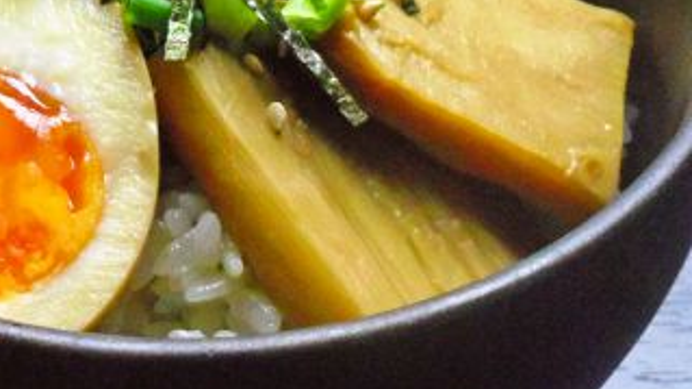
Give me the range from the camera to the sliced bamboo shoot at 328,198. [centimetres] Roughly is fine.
27 cm
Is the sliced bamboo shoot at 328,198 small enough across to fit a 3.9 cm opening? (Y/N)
Y
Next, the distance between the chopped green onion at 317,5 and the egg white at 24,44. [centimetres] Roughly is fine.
4 cm
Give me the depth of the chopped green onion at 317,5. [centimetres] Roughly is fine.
28 cm
